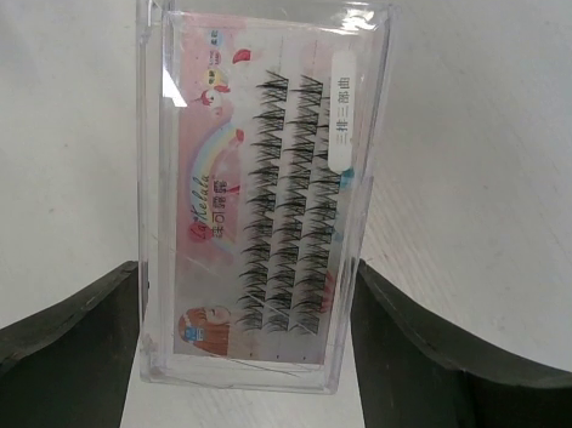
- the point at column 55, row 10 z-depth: 0.296 m.
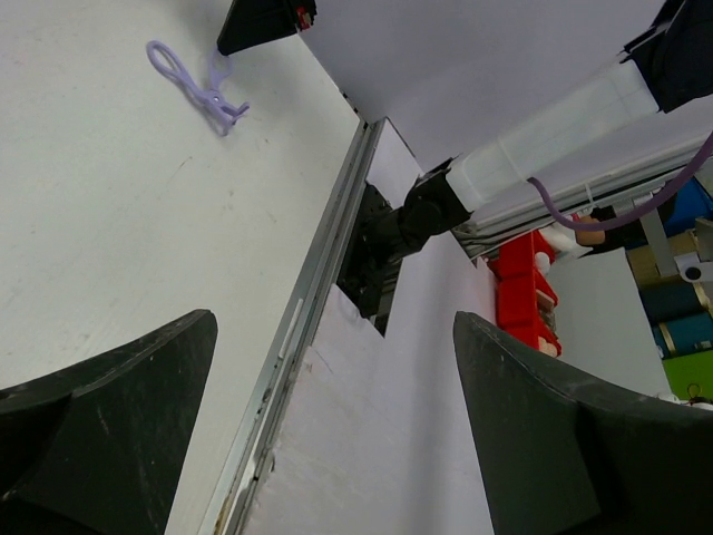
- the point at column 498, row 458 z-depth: 0.105 m.
